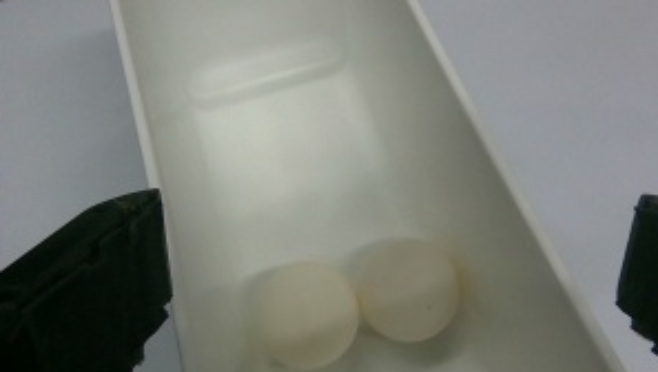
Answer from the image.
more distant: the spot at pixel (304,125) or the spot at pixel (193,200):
the spot at pixel (304,125)
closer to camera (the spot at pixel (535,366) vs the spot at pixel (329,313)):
the spot at pixel (535,366)
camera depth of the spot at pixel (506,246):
14.0 centimetres
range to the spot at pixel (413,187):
21.4 centimetres
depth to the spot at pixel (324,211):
22.9 centimetres
